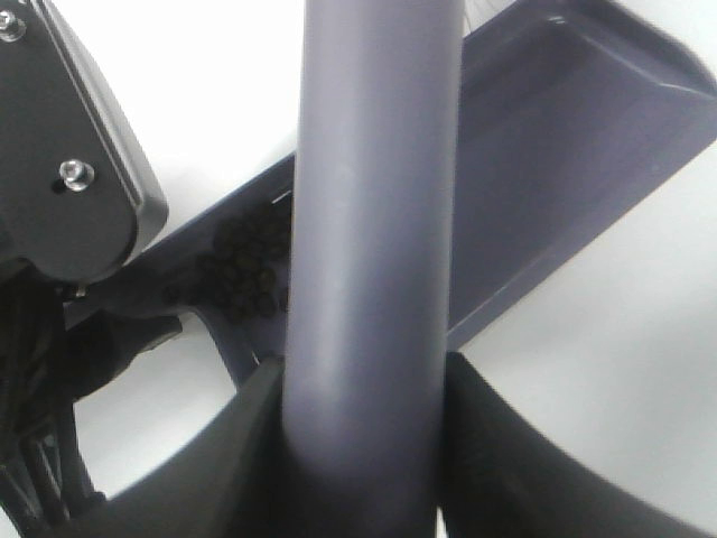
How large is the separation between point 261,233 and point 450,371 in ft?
0.564

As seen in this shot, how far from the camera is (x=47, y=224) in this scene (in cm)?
13.3

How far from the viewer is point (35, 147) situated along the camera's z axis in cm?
12.9

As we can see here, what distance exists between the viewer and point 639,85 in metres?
0.224

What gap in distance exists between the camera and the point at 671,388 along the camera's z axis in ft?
0.691

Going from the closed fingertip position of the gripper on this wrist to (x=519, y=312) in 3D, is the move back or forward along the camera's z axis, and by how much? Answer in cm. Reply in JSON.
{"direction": "forward", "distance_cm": 10.8}

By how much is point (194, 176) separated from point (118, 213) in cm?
15.7

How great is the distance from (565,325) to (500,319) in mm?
25

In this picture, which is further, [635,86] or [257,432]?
[635,86]

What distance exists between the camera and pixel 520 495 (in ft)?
0.227

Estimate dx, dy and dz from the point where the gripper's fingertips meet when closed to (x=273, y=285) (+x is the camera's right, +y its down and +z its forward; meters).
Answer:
(-0.039, -0.015, 0.138)

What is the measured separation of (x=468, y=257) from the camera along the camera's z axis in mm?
235

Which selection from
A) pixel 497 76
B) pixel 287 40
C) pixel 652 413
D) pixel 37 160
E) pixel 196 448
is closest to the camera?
pixel 196 448

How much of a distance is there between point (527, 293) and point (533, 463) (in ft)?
0.516

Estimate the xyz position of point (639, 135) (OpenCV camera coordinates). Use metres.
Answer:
(0.110, -0.045, 0.222)

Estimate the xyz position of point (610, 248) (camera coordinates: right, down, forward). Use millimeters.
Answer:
(99, 0, 221)

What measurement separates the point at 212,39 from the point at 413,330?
0.247 metres

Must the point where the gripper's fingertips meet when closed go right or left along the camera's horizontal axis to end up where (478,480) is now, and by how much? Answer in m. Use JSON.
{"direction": "right", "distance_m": 0.018}

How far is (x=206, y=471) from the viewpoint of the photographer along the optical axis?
74 mm

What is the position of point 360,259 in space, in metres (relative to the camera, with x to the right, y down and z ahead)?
(0.000, 0.002, 0.094)

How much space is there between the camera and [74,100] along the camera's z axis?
0.126 meters

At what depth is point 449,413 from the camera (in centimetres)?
10.2

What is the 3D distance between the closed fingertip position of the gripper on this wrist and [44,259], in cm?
8.2

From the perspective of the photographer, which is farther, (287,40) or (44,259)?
(287,40)

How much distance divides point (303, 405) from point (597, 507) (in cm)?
4.7

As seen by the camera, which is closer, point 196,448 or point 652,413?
point 196,448

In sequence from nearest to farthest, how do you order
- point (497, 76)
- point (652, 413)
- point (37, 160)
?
1. point (37, 160)
2. point (652, 413)
3. point (497, 76)
